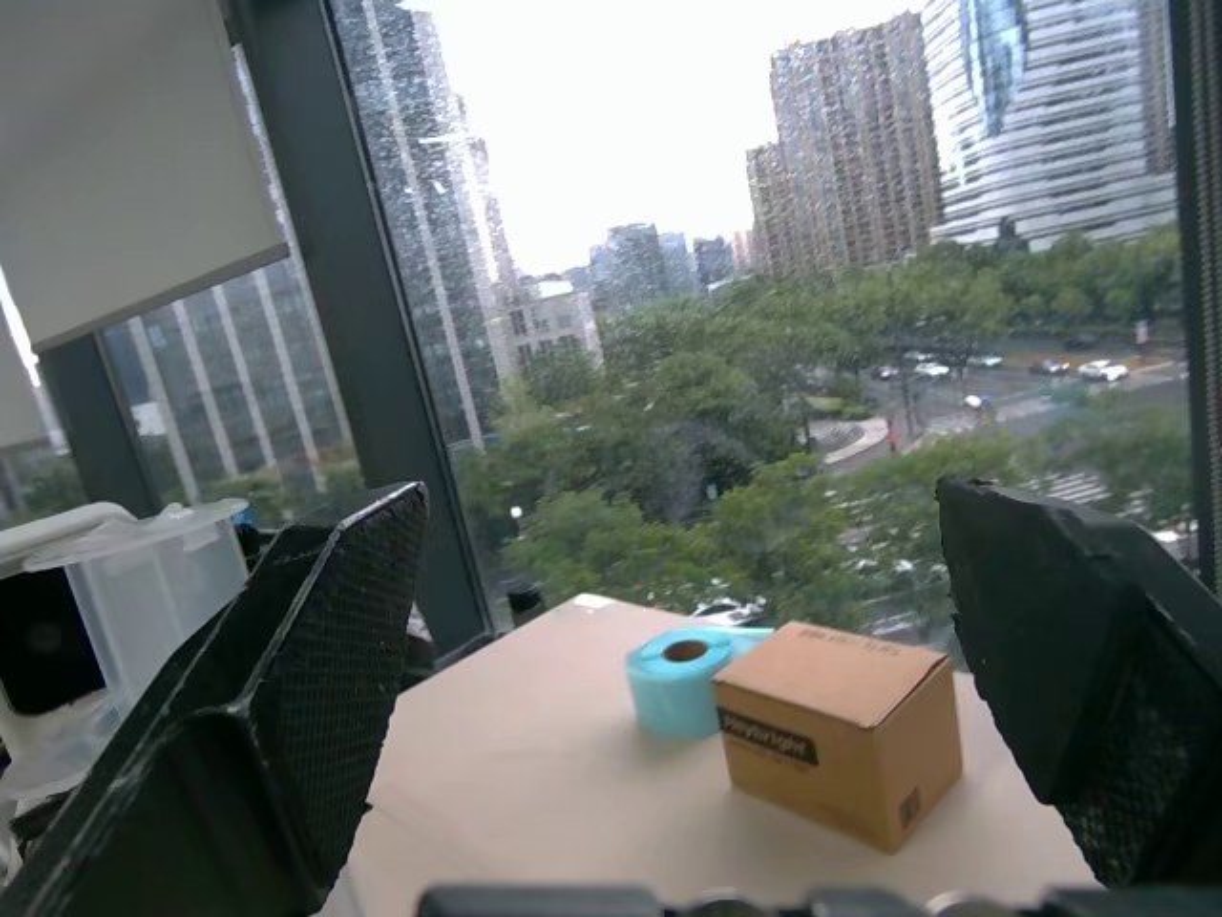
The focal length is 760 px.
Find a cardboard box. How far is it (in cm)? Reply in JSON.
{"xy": [841, 726], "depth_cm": 42.3}
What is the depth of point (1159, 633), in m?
0.062
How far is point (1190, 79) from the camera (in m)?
0.589
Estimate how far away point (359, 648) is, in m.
0.077
